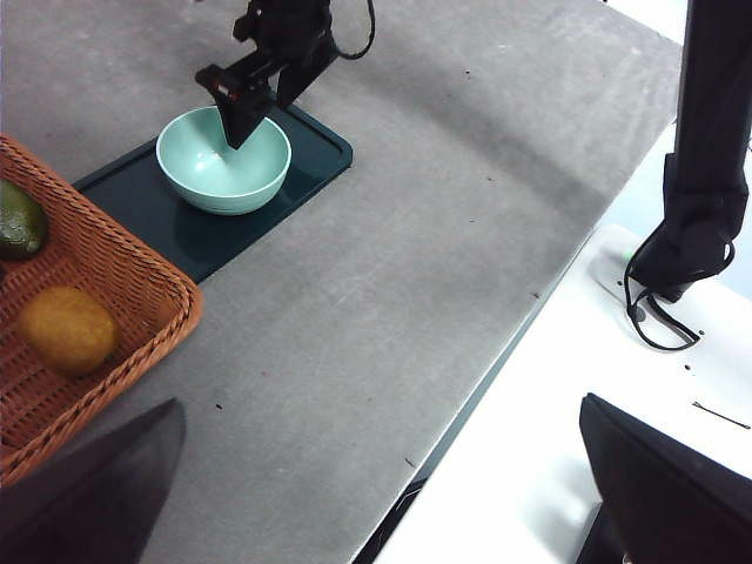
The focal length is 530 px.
How far is the wicker basket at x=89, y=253 in front of your fingers, counting only the gripper's forward direction? Reply in plain English.
Looks like 324 mm.

To get my fingers lined up with the wicker basket, which way and how far do I move sideways? Reply in plain English.
Around 248 mm to the left.

If you want to line up with the green fruit, is it a left or a right move? Reply in plain English.
From what I can see, left.

Tell me how far into the scene the green fruit sits, measured from the camera. Reply in plain English.
It's 428 mm away.

